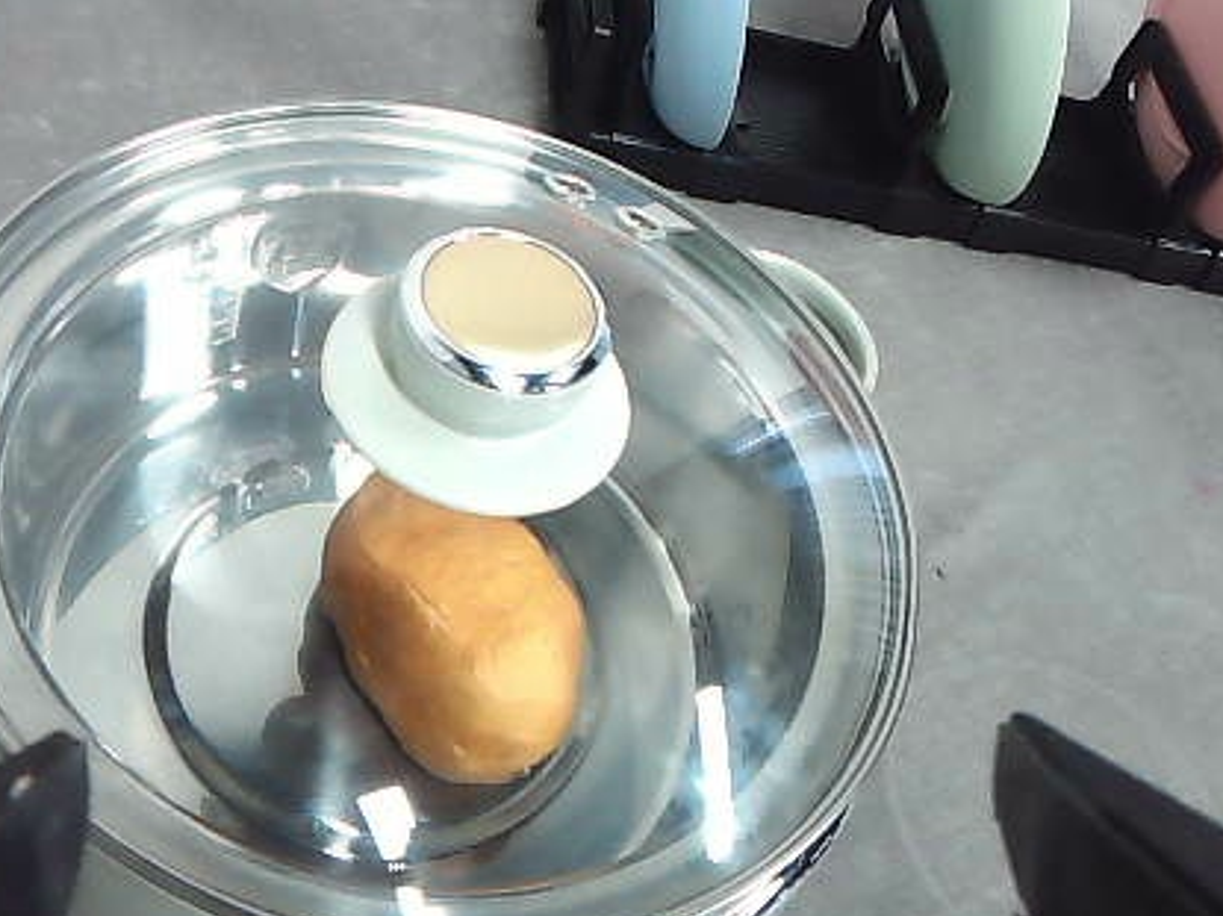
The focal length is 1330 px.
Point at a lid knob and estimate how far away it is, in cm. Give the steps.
Position in the image: (470, 372)
Edges: (402, 270), (575, 497)
Apparent size = sqrt((575 - 402)^2 + (497 - 270)^2) = 285 px
Actual size: about 6.2 cm
Distance = focal length * actual size / apparent size = 1330 * 6.2 / 285 = 28.9 cm
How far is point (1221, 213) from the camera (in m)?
0.664
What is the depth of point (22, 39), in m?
0.580
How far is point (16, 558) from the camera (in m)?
0.315
